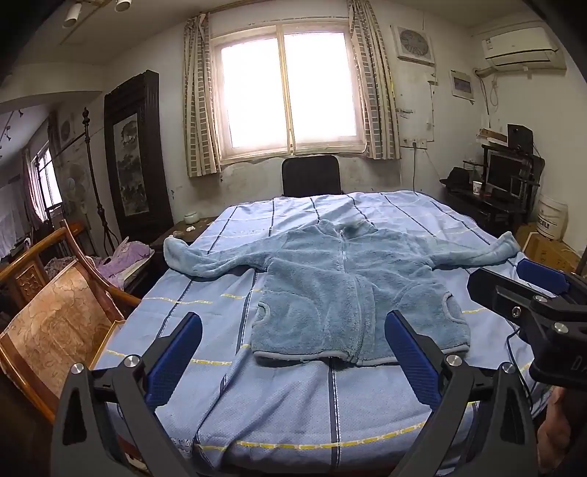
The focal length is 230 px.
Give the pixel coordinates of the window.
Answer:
(290, 92)

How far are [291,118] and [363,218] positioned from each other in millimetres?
1181

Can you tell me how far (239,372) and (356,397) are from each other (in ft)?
0.470

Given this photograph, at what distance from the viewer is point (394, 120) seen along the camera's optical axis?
1.306 metres

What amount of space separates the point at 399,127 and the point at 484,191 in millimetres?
818

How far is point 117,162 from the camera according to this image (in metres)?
1.425

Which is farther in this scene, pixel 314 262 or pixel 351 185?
pixel 351 185

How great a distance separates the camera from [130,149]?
1.385 metres

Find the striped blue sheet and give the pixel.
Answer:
(286, 415)

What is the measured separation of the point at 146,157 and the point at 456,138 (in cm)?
259.1

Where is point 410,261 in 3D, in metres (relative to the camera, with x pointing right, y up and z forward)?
(0.235, -0.025, 0.415)

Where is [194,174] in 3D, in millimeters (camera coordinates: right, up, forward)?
(-744, 557, 1509)

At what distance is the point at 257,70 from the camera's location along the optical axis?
1.338 meters

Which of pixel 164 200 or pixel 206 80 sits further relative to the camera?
pixel 164 200

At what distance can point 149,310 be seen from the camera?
1.202 feet

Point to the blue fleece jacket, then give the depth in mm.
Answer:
[349, 290], 336 mm

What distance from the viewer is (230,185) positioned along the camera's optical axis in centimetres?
171.5

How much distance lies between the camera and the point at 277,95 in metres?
1.421

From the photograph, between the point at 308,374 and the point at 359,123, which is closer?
the point at 308,374

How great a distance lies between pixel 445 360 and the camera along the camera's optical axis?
6.1 cm
